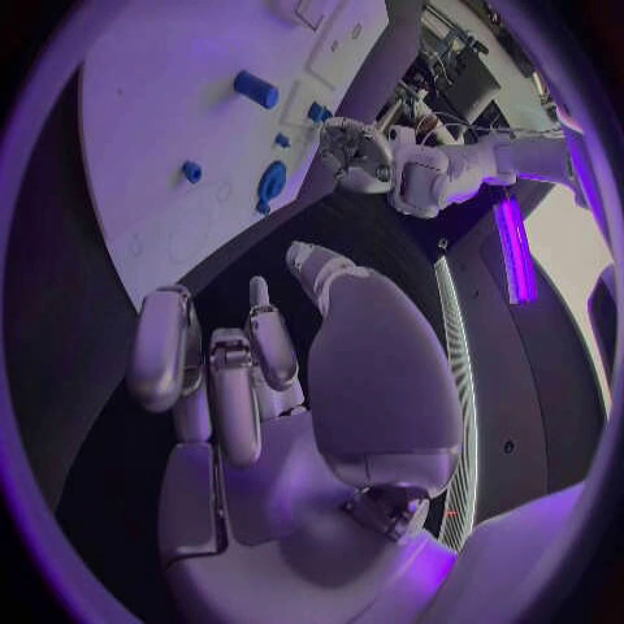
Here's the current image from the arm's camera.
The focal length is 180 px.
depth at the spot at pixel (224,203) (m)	0.21
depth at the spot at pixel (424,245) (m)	2.19
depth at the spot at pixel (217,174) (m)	0.16
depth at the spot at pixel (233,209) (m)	0.24
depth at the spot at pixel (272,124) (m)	0.17
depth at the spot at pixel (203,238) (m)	0.21
